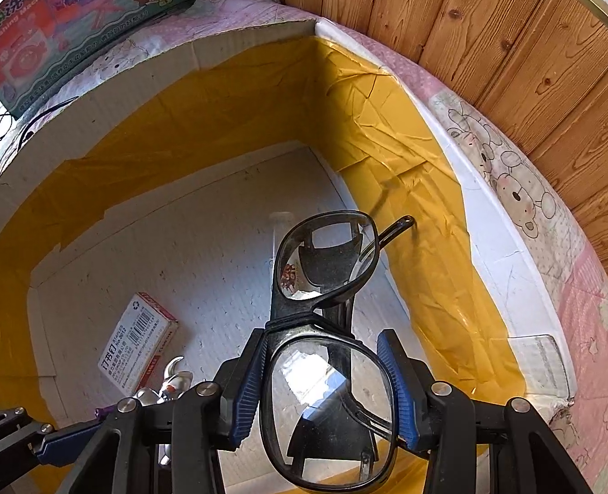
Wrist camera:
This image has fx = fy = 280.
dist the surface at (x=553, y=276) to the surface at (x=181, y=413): 29.3 centimetres
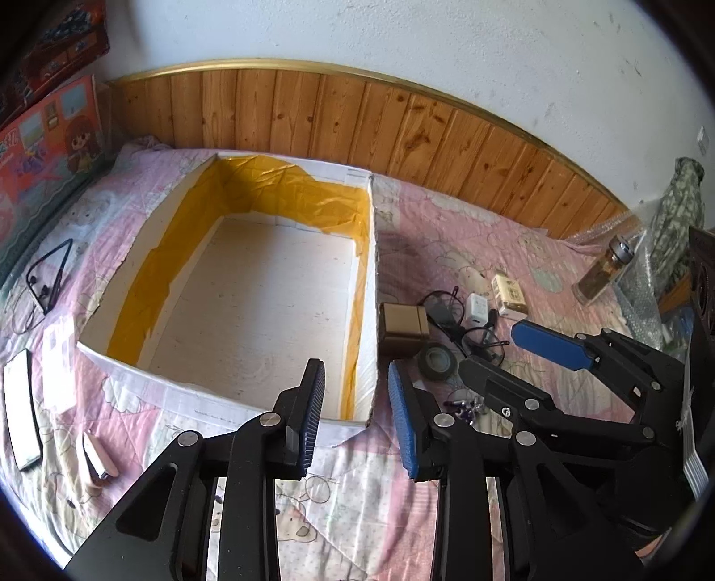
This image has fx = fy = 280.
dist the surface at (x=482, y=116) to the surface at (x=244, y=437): 62.8 centimetres
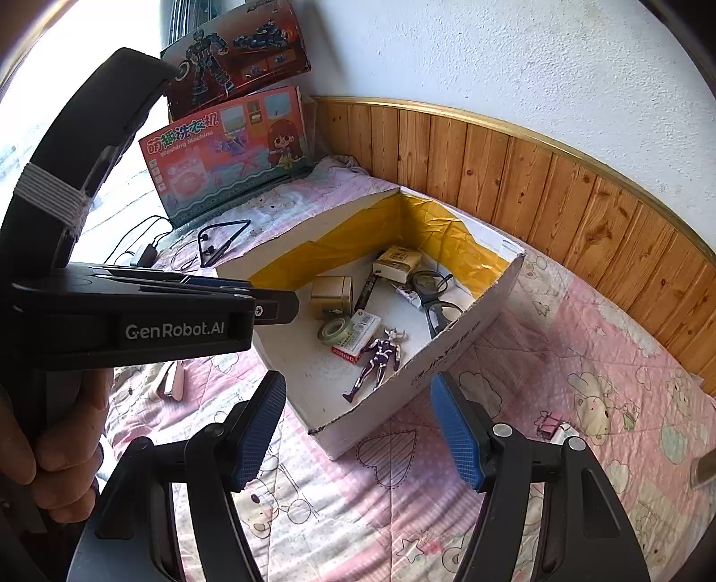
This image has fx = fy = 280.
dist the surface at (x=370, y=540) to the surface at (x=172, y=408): 29.1 centimetres
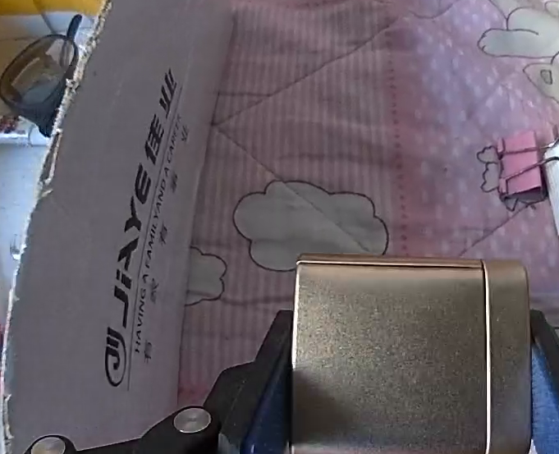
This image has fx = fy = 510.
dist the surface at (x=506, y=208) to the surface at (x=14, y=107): 26.5 centimetres
